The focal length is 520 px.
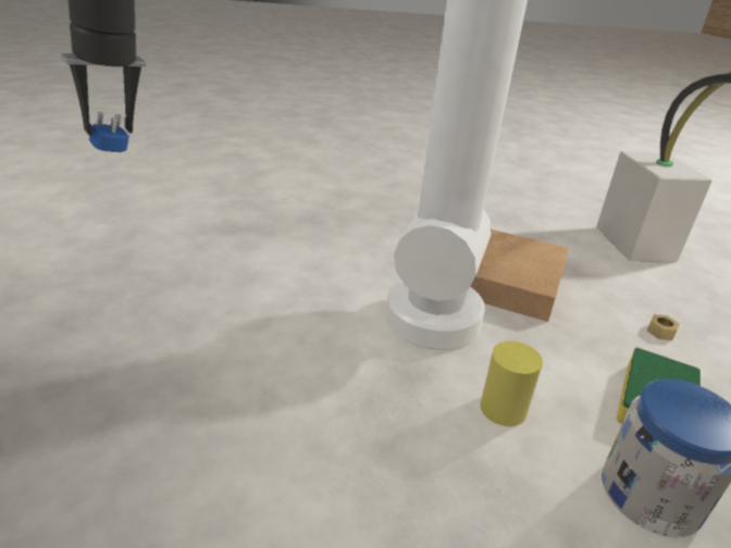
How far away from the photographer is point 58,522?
0.415 metres

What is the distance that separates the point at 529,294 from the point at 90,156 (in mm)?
928

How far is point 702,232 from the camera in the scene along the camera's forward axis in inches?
37.22

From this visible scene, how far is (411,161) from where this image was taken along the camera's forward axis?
118.2 cm

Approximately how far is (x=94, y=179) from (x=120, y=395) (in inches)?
23.78

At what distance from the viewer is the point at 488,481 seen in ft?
1.524

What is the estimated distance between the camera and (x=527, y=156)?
4.156 feet

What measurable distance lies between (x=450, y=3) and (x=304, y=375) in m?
0.396

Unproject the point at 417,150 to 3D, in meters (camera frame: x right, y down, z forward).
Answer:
(0.126, -0.298, 1.251)

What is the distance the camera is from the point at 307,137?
1286 millimetres

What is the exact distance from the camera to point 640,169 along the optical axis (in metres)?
0.805

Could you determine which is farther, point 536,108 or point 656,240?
point 536,108

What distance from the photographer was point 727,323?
0.696 m

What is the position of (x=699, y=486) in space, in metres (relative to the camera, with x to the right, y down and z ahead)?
(0.254, 0.161, 0.385)

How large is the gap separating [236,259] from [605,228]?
630 mm
